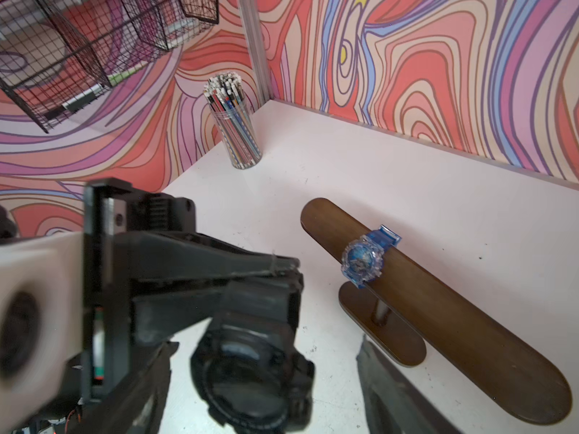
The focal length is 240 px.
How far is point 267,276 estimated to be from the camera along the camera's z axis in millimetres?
118

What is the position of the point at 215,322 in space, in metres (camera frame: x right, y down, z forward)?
(-0.032, 0.042, 0.100)

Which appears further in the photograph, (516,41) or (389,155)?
(389,155)

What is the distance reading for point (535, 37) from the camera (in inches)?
15.86

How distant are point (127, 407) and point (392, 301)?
22.5cm

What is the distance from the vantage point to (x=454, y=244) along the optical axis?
1.386 feet

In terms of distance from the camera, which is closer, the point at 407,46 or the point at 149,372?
the point at 149,372

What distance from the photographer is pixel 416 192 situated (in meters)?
0.493

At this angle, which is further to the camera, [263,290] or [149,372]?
[263,290]

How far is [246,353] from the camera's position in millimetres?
92

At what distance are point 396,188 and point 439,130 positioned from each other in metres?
0.177

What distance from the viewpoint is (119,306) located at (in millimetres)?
102

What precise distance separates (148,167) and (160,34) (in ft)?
0.976

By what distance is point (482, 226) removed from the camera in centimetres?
43.4

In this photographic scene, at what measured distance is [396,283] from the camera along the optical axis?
24.1 cm

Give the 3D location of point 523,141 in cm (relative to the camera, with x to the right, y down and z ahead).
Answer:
(42.2, -12.9, 48.8)

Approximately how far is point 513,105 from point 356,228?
0.414 metres

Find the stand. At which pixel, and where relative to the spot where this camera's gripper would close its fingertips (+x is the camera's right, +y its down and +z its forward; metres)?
[438, 301], offset (0.137, 0.018, 0.131)
